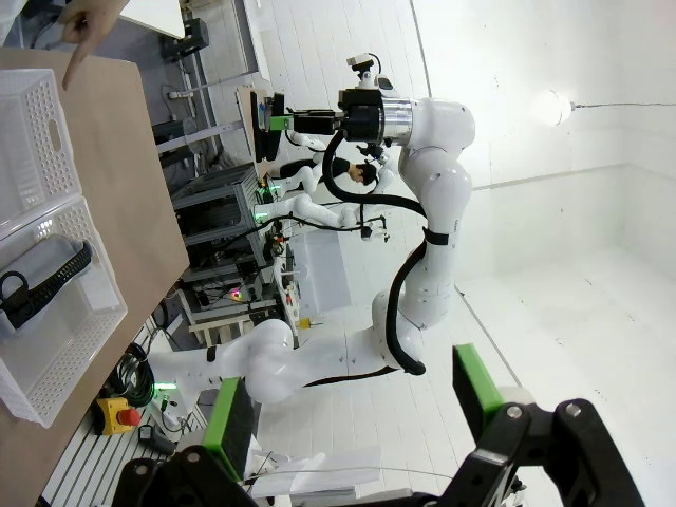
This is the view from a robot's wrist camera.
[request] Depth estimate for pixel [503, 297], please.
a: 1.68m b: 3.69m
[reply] b
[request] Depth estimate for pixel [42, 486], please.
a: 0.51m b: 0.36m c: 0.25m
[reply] b
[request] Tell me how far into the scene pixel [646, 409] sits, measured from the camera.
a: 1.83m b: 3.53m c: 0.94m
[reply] a
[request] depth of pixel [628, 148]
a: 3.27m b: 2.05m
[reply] a
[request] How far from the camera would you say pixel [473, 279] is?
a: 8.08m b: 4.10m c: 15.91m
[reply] b
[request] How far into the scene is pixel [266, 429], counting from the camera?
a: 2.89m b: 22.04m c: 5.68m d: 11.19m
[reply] a
